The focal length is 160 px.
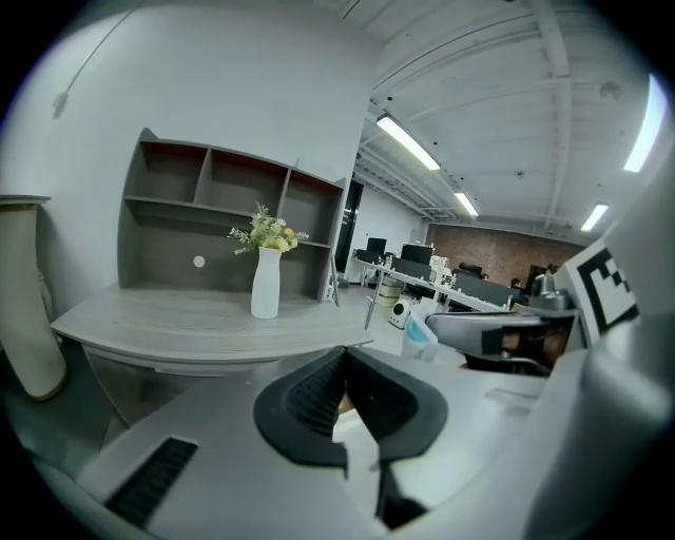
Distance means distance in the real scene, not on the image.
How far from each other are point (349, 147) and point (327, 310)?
0.880m

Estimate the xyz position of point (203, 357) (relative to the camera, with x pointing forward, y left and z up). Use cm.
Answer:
(26.1, 30.1, -19.5)

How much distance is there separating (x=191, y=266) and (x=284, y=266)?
425 millimetres

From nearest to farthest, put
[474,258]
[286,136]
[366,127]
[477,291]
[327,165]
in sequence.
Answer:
[286,136] < [327,165] < [477,291] < [366,127] < [474,258]

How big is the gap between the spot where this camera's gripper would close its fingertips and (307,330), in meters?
0.428

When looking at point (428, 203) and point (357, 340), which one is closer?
point (357, 340)

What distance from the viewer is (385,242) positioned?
322.3 centimetres

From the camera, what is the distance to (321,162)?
2.347ft

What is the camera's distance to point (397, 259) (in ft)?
9.217

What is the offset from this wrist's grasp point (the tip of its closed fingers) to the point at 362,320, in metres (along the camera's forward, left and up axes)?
(2.165, -0.328, -0.704)

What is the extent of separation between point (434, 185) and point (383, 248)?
195.6 cm

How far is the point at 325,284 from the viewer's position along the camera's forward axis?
0.743 meters

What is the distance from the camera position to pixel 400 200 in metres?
4.266

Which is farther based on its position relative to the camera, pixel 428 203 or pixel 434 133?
pixel 428 203

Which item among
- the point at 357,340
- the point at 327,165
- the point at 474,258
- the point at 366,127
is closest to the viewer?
the point at 357,340

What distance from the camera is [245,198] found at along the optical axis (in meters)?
0.592

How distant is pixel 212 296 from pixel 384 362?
699 millimetres

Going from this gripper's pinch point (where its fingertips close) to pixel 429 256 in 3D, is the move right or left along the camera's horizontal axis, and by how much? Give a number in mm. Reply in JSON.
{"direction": "right", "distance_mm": 1409}

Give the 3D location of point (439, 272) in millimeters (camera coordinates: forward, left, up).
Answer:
(2174, -1503, -56)

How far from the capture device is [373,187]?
3.911 meters

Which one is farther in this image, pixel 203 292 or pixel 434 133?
pixel 434 133

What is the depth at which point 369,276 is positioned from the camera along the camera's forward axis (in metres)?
4.236

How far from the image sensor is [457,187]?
9.360 feet

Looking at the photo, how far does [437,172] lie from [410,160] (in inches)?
21.17

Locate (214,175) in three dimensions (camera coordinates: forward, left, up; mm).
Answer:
(502, 515, 386)

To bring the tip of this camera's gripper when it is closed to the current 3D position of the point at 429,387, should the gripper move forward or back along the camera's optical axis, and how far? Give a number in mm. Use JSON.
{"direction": "back", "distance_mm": 55}

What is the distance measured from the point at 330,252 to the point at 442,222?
561.2 centimetres
